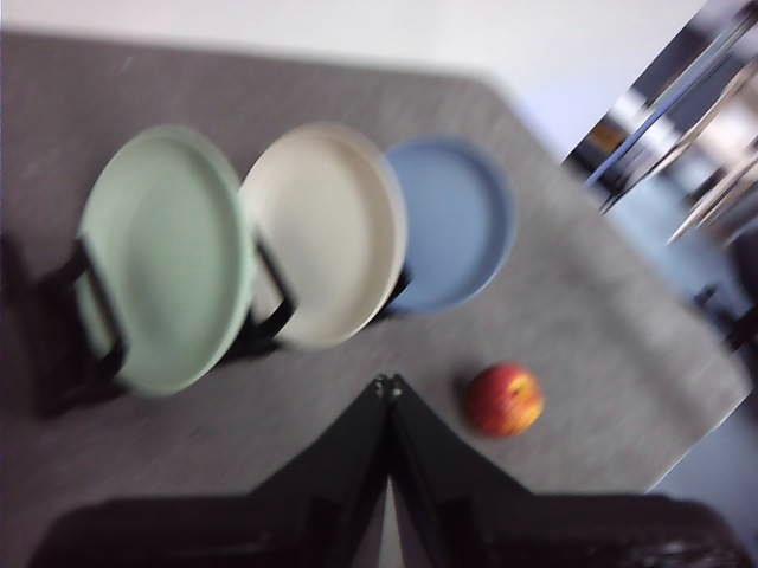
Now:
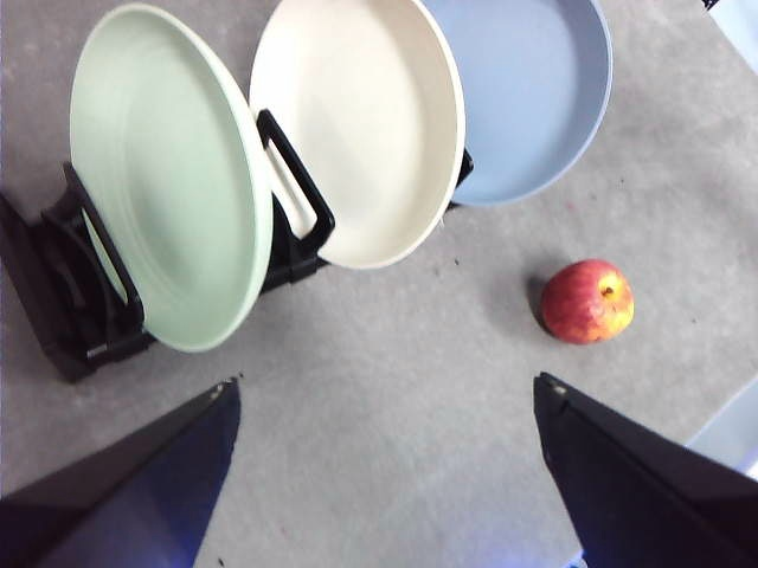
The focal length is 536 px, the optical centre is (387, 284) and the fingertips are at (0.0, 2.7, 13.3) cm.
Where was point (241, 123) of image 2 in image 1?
[239, 217]
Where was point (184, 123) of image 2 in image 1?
[187, 218]
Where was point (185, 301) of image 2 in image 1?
[162, 354]
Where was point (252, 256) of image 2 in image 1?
[234, 309]
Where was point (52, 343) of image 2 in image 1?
[34, 381]
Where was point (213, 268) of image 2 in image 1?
[194, 326]
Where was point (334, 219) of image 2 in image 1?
[298, 298]
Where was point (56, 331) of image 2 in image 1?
[39, 371]
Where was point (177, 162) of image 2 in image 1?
[175, 246]
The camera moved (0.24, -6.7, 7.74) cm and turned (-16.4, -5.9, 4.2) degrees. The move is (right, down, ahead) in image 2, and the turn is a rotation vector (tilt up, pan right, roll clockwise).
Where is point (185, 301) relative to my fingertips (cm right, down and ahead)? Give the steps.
Same point in image 1: (162, 354)
Lens distortion: small
With the camera's turn undone = (162, 354) rotated by (16.4, 5.9, -4.2) degrees = (225, 214)
Parallax in y = 214 - 301 = -87 px
Pixels from centre = 214 - 284 = -70 px
Depth = (focal length * move down - pixels from centre * move ahead) / parallax = (536 * (-6.7) - (-70) * 7.74) / (-87) = (-3591.2 - (-541.8)) / (-87) = -3049.4 / (-87) = 35.1 cm
Right of the camera = (x - centre x) * depth / focal length = (185 - 387) * 35.1 / 536 = -13.2 cm
Down from the camera = (y - centre y) * depth / focal length = (301 - 284) * 35.1 / 536 = 1.1 cm
Offset = (right, down, depth) - fingertips = (-13.2, 1.1, 35.1) - (0.0, 2.7, 13.3) = (-13.2, -1.6, 21.8) cm
If I closed now, would that point be between the fingertips? no
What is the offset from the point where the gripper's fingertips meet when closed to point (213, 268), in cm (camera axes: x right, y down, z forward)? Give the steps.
Same point in image 1: (194, 326)
Lens distortion: small
With the camera's turn undone = (194, 326) rotated by (16.4, 5.9, -4.2) degrees = (250, 184)
Parallax in y = 184 - 268 = -84 px
Pixels from centre = 184 - 284 = -100 px
Depth = (focal length * move down - pixels from centre * move ahead) / parallax = (536 * (-6.7) - (-100) * 7.74) / (-84) = (-3591.2 - (-774)) / (-84) = -2817.2 / (-84) = 33.5 cm
Right of the camera = (x - centre x) * depth / focal length = (213 - 387) * 33.5 / 536 = -10.9 cm
Down from the camera = (y - centre y) * depth / focal length = (268 - 284) * 33.5 / 536 = -1.0 cm
Offset = (right, down, depth) - fingertips = (-10.9, -1.0, 33.5) - (0.0, 2.7, 13.3) = (-10.9, -3.7, 20.2) cm
If I closed now, would that point be between the fingertips? no
